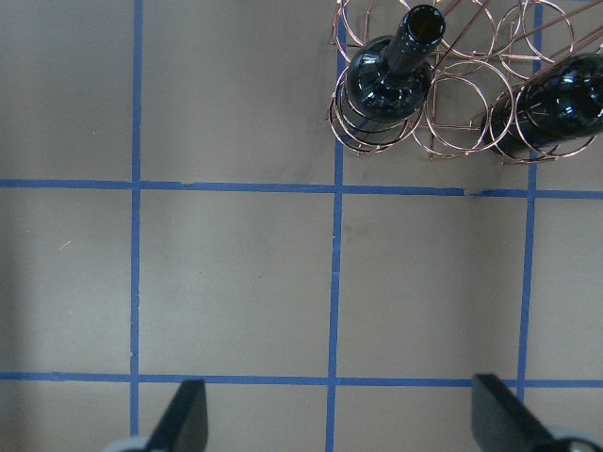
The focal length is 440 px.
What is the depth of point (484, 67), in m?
0.529
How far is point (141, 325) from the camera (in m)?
0.538
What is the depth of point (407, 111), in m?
0.365
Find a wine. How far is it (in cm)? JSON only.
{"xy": [388, 77], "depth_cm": 34.0}
